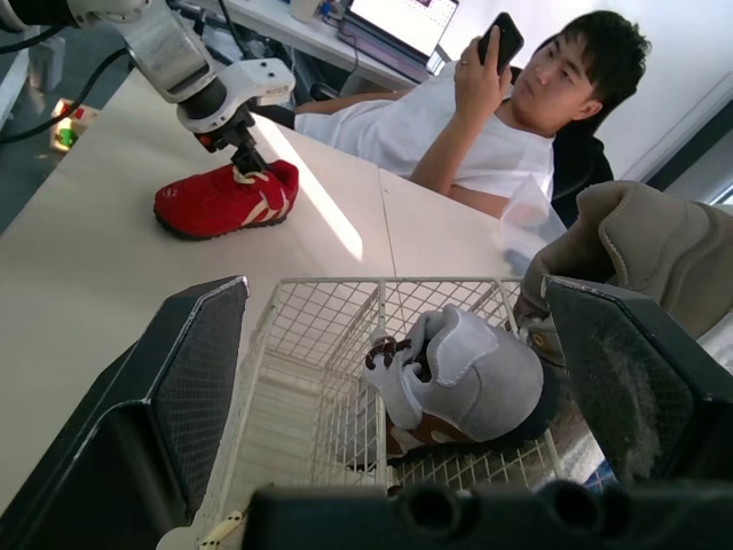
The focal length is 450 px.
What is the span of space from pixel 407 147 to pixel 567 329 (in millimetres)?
960

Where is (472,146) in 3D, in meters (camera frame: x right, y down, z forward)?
(0.216, -0.264, 0.925)

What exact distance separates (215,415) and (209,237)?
401mm

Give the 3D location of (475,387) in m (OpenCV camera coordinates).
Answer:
(0.048, 0.051, 0.200)

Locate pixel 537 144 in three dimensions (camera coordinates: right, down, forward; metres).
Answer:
(0.349, -0.265, 0.916)

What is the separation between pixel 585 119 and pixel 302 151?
2.080ft

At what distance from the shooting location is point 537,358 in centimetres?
22.7

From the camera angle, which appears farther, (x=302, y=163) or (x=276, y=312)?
(x=302, y=163)

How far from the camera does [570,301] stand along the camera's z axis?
93mm

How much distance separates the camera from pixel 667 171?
3.152ft

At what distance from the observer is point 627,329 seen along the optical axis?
0.072 metres

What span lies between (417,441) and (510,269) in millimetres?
542

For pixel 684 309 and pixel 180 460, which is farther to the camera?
pixel 684 309

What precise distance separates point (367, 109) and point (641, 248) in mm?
1022

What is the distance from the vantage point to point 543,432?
0.216 m

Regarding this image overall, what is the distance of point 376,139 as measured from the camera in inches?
40.65

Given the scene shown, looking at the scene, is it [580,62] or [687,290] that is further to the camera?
[580,62]

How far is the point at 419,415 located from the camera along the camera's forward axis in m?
0.205

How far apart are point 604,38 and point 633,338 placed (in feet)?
3.068

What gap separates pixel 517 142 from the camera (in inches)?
35.93

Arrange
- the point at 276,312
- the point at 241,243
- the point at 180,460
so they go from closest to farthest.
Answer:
the point at 180,460
the point at 276,312
the point at 241,243

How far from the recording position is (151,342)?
67mm

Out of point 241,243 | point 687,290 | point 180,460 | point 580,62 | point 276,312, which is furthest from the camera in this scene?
point 580,62
